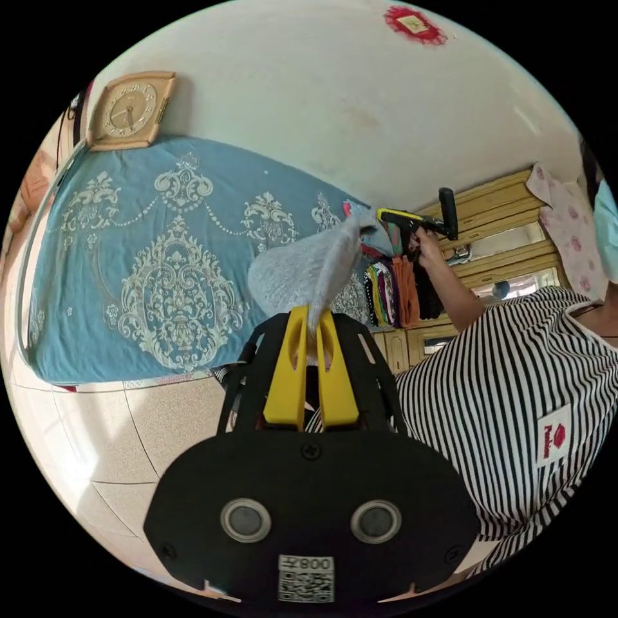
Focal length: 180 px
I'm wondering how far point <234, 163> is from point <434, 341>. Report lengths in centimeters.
~293.4 centimetres
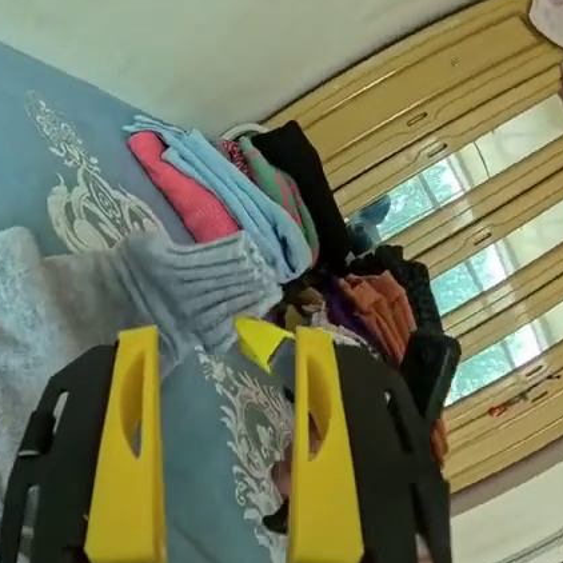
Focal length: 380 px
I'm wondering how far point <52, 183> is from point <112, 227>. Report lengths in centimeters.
~13.2 centimetres
